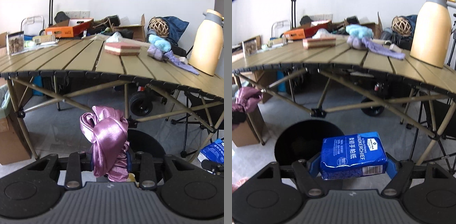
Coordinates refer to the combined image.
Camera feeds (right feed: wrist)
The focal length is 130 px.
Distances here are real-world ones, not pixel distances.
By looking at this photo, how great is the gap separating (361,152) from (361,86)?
115.2 cm

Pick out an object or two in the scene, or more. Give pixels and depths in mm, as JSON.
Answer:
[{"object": "round black bin", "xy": [306, 139], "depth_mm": 458}, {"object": "blue handkerchief tissue pack", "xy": [353, 153], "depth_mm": 122}]

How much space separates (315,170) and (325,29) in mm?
1045

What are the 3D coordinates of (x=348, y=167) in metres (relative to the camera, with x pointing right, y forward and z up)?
(0.004, 0.109, -0.050)

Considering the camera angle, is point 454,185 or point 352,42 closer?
point 454,185

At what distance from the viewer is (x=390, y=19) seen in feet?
2.991

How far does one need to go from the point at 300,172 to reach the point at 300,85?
92.8 centimetres

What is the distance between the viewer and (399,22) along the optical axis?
81.9cm

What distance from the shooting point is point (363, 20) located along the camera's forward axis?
89.5 centimetres

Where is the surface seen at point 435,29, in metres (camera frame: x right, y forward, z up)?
(0.290, 0.274, 0.284)

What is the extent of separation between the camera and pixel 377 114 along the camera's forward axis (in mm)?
861

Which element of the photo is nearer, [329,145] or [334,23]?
[329,145]

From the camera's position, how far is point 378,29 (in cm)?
73.6

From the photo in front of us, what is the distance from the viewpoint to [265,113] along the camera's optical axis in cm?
90.1

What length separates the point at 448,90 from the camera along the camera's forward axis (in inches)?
6.97

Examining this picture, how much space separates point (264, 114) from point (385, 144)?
0.906m

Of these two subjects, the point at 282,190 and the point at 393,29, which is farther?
the point at 393,29

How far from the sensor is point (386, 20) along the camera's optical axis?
930 mm
